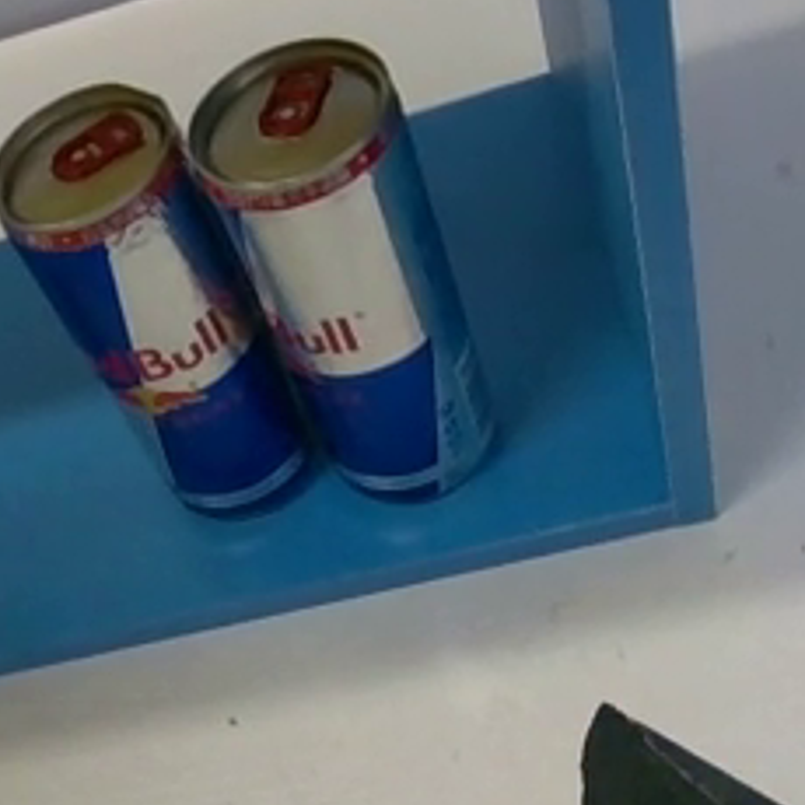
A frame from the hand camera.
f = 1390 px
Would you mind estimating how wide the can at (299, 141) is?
About 0.047 metres

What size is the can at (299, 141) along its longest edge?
About 0.136 metres

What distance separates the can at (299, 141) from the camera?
About 0.329 metres

